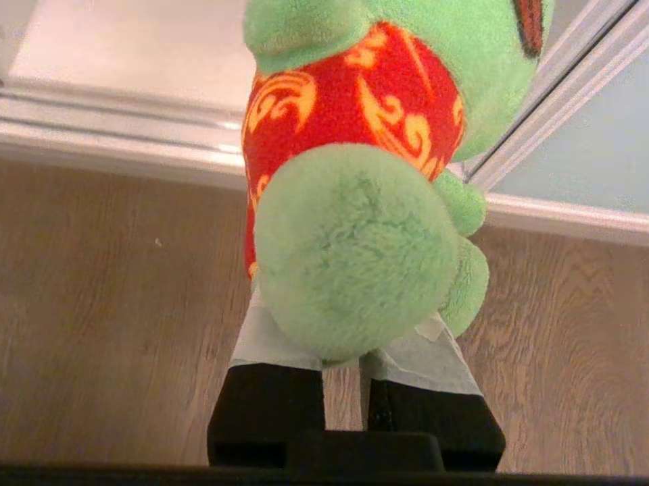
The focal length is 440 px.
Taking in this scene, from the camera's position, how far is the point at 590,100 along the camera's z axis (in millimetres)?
462

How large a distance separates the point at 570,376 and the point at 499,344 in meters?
0.121

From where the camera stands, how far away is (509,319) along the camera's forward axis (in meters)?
0.732

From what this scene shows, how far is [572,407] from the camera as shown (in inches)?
27.66

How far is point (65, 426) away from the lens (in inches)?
23.66

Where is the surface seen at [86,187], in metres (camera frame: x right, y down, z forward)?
(-0.400, -0.094, 0.707)

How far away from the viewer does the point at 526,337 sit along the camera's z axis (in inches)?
28.62

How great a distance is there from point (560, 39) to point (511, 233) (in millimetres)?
379

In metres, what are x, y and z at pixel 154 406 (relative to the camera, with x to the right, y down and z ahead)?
(-0.250, 0.241, 0.624)

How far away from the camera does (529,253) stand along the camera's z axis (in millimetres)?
767

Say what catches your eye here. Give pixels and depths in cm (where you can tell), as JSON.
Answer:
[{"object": "pale grey-green sliding door", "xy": [621, 128], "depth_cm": 50.2}, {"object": "green frog", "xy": [357, 202]}]

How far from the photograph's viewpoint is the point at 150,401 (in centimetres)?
62.6

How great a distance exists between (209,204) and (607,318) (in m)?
0.688

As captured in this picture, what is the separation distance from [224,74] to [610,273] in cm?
73.1

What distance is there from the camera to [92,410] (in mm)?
611
